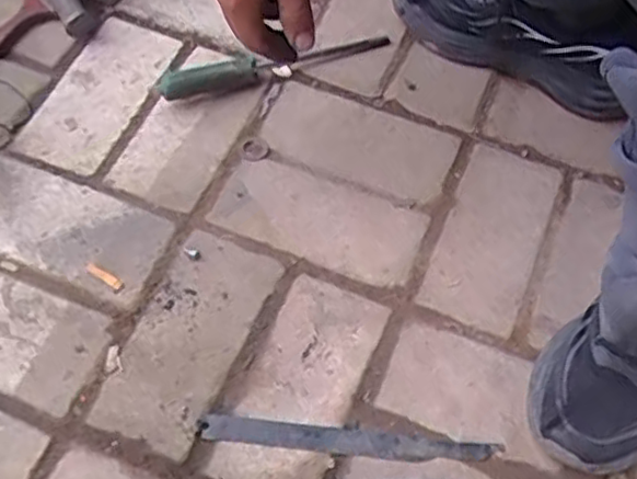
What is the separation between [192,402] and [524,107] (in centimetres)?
43.3

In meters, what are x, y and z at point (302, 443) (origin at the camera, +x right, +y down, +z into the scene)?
(-0.012, 0.156, 0.547)

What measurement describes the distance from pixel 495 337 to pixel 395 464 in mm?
139

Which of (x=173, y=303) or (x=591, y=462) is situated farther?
(x=173, y=303)

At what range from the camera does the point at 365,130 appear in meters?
0.705

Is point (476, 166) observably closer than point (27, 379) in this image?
No

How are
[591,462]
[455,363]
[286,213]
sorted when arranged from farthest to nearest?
[286,213] > [455,363] > [591,462]

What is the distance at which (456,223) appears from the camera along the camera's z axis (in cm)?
65.5

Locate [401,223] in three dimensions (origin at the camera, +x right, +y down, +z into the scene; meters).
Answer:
(0.075, -0.015, 0.653)

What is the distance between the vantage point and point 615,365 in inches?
20.76

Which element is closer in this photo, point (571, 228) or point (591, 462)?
point (591, 462)

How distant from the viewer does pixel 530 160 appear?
0.691 metres

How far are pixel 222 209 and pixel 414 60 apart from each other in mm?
257

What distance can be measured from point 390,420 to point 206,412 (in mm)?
143

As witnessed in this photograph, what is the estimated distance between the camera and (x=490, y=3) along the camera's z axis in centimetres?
69.5

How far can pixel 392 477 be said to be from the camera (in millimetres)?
534

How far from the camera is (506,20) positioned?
2.225 feet

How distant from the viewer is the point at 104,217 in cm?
63.5

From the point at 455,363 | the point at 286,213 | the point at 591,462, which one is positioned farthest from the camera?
the point at 286,213

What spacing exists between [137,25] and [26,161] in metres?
0.188

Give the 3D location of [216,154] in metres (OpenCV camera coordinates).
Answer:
(-0.095, -0.079, 0.681)

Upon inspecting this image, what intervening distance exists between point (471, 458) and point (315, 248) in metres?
0.219

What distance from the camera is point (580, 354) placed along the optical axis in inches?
21.12
